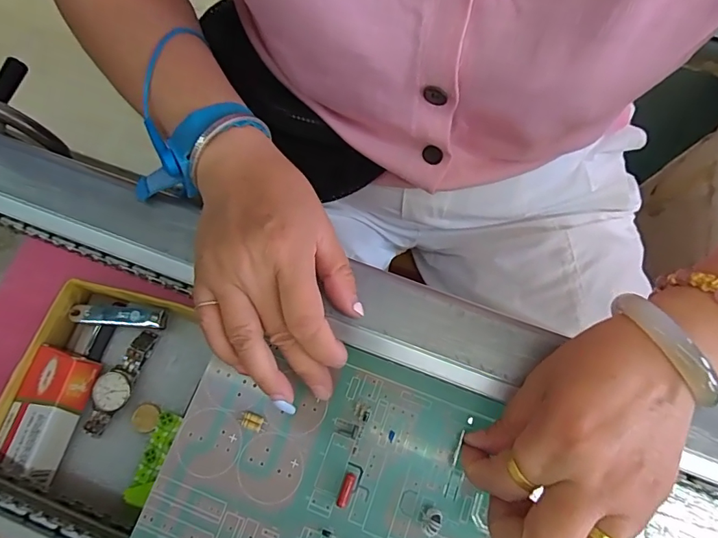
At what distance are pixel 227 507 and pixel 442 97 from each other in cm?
26.0

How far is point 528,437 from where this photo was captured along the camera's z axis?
20.3 centimetres

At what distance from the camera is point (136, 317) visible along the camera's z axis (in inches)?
13.13

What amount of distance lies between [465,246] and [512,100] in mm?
218

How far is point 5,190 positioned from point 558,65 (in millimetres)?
326

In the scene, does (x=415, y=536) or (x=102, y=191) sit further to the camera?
(x=102, y=191)

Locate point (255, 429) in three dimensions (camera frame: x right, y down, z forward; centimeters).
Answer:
(-5.7, 8.9, 24.9)

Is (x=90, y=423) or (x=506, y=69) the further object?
(x=90, y=423)

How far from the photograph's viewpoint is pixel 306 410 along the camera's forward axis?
10.04 inches

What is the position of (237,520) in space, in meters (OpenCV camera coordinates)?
(-0.065, 0.134, 0.239)

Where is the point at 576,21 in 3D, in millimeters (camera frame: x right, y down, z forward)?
(99, -113, 211)

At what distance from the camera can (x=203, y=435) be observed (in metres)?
0.25

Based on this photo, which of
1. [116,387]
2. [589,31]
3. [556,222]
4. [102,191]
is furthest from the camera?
[556,222]

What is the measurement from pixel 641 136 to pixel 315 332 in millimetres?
374

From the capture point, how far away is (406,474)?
0.25 m

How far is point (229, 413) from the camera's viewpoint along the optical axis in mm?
253

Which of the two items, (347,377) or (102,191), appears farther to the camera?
(102,191)

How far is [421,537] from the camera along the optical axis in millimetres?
238

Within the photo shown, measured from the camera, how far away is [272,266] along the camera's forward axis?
21.9cm

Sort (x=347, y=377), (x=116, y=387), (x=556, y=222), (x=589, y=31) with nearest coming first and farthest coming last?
1. (x=589, y=31)
2. (x=347, y=377)
3. (x=116, y=387)
4. (x=556, y=222)

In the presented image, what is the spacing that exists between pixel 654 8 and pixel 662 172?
0.63m

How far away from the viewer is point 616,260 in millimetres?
440

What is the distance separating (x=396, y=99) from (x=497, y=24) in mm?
72
